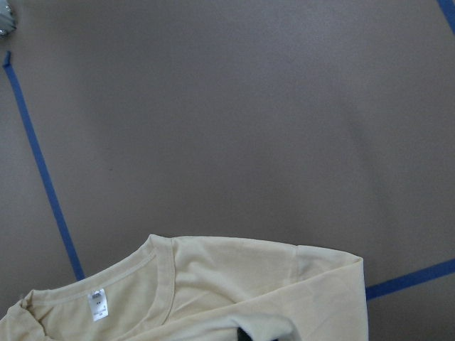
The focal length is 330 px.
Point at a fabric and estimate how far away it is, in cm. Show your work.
Pixel: (182, 288)
Endpoints: (62, 287), (363, 287)
Size in the image = 363 - 62 = 301 px
Actual size: about 28.6 cm
Distance = focal length * actual size / size in the image = 330 * 28.6 / 301 = 31.4 cm
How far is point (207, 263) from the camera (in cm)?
29.3
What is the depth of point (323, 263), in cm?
27.4
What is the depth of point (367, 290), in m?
0.268
